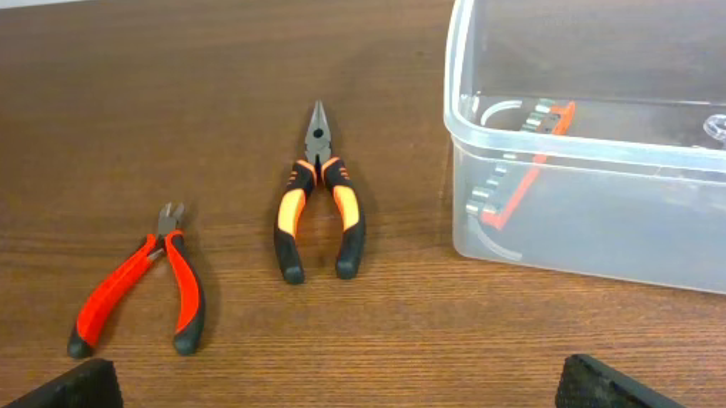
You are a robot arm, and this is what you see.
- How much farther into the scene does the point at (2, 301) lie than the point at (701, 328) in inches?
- It's 1.5 inches farther away.
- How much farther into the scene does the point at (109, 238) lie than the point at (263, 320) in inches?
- It's 1.9 inches farther away.
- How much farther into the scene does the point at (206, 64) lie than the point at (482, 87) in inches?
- It's 3.1 inches farther away.
